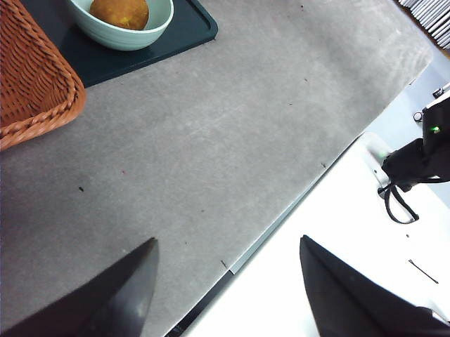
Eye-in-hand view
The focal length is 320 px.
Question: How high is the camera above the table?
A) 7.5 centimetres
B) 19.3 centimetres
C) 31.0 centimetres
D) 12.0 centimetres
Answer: C)

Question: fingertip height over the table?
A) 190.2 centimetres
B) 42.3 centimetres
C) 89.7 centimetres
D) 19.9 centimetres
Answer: D)

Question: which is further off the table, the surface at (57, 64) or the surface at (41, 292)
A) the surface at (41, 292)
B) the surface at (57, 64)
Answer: B)

